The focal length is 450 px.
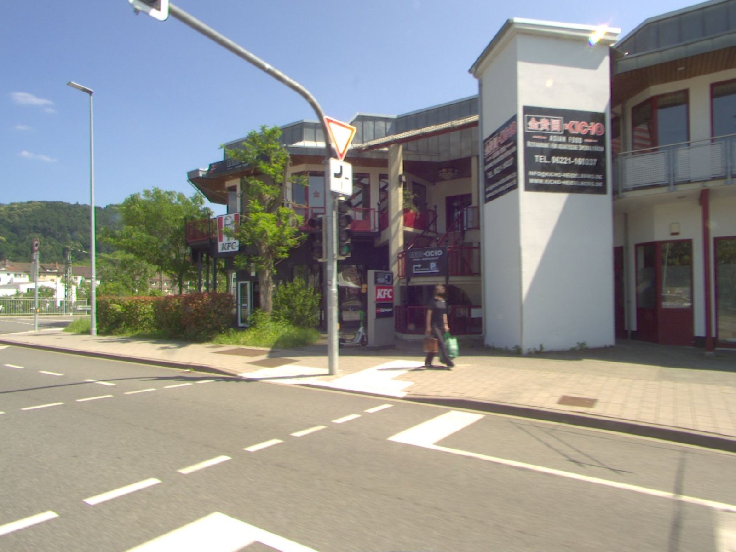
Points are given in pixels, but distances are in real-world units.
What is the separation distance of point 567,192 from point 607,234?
4.79ft

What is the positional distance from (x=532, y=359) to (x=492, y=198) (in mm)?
4525

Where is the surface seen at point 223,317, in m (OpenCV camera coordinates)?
(-4.56, 1.28, 14.70)

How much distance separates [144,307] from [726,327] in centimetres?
1903

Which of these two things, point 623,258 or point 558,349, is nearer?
point 558,349

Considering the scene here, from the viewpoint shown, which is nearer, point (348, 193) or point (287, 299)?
point (348, 193)

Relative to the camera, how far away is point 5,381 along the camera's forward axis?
28.6ft

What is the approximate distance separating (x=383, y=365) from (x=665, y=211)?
358 inches

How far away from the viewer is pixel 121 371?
10032 millimetres

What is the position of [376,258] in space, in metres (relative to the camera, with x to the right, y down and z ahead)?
(0.44, -0.75, 20.44)

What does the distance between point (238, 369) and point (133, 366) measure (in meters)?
2.91

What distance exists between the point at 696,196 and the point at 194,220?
23.8 meters

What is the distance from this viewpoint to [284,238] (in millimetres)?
14719

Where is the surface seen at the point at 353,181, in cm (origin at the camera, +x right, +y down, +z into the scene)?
(-26, -181, 911)

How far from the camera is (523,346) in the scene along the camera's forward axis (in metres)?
10.5

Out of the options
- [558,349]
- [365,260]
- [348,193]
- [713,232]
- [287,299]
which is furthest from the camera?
[365,260]

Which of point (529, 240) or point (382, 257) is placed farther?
point (382, 257)

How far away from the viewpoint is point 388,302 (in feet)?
41.9

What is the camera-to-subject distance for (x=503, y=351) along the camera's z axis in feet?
36.8

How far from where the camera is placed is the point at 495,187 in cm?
1205

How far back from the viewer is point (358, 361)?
33.7 feet

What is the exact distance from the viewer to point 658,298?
12189mm

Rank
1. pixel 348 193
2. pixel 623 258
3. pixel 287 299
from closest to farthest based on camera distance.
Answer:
pixel 348 193, pixel 623 258, pixel 287 299
